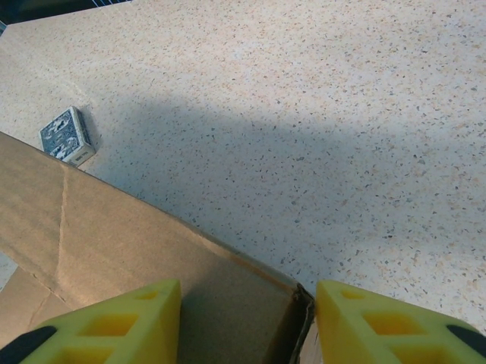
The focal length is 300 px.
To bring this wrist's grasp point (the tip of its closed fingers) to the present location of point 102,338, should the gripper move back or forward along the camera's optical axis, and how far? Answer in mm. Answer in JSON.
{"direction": "back", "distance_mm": 33}

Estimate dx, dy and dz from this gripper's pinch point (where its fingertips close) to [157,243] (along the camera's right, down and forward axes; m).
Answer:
(-0.036, -0.012, 0.024)

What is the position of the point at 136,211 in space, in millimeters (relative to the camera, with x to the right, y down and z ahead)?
(-47, 12, 129)

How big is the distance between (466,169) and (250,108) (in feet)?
0.68

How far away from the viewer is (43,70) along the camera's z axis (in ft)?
1.71

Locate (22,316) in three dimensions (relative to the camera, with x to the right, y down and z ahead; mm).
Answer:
(-214, 127, 283)

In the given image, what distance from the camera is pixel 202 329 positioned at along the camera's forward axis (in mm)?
94

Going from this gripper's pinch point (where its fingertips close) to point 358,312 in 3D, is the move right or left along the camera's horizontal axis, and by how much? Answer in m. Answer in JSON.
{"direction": "right", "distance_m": 0.025}

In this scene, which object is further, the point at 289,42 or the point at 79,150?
the point at 79,150

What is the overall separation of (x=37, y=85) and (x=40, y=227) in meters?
0.48

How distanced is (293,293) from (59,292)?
0.347ft

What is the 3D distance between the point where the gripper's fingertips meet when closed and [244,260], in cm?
1.1

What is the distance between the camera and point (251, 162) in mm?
301

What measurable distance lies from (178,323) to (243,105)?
27.6 cm

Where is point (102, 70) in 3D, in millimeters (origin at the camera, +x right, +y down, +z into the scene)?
(-218, -177, 455)

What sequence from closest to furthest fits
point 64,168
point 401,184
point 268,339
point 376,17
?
1. point 268,339
2. point 64,168
3. point 401,184
4. point 376,17

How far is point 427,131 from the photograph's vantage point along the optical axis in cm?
25.2

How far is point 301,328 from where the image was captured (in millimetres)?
88

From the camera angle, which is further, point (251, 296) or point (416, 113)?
point (416, 113)

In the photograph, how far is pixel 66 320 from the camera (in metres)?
0.07

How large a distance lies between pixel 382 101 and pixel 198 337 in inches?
10.45

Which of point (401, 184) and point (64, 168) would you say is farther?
point (401, 184)

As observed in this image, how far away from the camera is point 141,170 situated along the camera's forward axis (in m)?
0.35

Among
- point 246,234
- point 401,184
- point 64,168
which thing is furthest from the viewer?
point 246,234

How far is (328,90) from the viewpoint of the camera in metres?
0.30

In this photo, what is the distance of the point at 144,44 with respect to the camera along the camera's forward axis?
1.455 feet

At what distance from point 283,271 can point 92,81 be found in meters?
0.41
